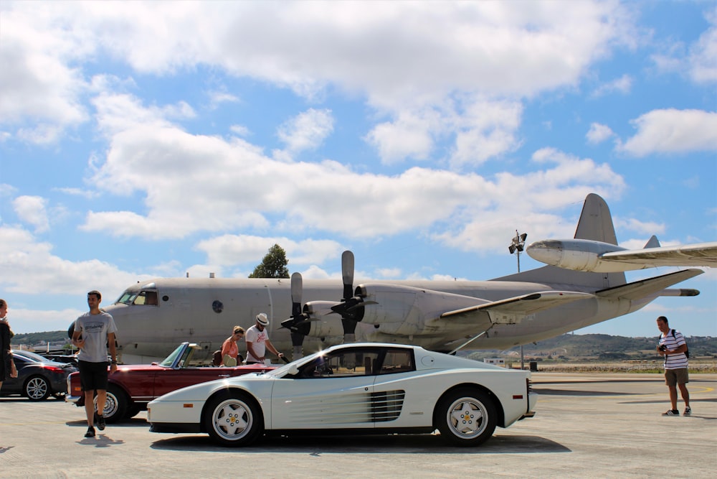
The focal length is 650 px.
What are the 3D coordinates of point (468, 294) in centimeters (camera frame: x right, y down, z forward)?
(408, 202, 2406)

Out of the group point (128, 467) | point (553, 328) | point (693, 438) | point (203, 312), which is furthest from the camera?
point (553, 328)

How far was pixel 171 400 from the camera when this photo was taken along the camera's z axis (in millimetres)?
7898

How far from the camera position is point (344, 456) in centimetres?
695

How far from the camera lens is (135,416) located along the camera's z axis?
11.9m

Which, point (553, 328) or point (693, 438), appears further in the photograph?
point (553, 328)

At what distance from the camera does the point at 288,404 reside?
25.3 feet

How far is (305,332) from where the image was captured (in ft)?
66.6

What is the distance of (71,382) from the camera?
34.7ft

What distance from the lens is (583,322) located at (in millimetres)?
25234

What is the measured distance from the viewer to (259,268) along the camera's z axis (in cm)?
4888

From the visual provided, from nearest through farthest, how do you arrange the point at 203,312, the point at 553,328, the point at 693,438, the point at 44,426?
the point at 693,438, the point at 44,426, the point at 203,312, the point at 553,328

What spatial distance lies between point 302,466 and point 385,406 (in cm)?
173

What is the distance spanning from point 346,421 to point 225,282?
14.9 m

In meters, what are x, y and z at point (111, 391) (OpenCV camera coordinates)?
(-4.04, 2.48, 10.61)

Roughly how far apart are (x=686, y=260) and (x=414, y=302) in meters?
8.19

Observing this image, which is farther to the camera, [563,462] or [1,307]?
[1,307]

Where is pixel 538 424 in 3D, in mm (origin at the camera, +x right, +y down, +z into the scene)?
(2767, 2839, 9961)

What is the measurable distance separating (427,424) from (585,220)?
2037 cm

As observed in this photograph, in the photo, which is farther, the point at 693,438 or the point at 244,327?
the point at 244,327

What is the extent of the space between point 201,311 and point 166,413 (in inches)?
527

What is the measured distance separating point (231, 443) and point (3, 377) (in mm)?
3679

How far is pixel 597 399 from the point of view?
51.4 feet
